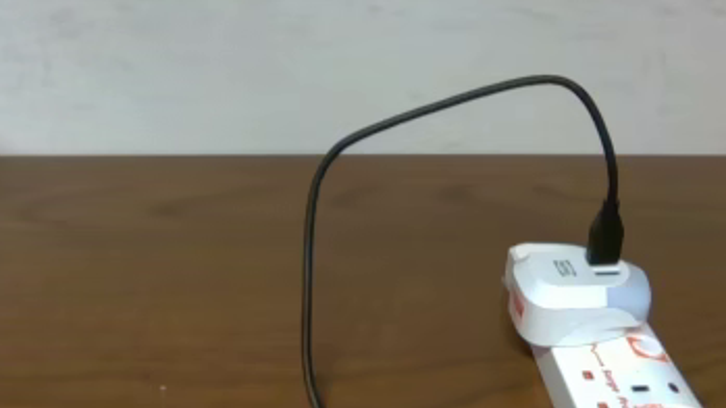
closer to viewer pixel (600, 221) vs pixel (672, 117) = pixel (600, 221)
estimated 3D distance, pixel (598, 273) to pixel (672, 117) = 34.3 cm
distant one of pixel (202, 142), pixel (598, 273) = pixel (202, 142)
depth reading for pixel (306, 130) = 60.7 cm
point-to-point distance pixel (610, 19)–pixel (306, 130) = 27.6 cm
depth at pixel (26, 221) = 50.3 cm
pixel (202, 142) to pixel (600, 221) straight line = 38.0 cm
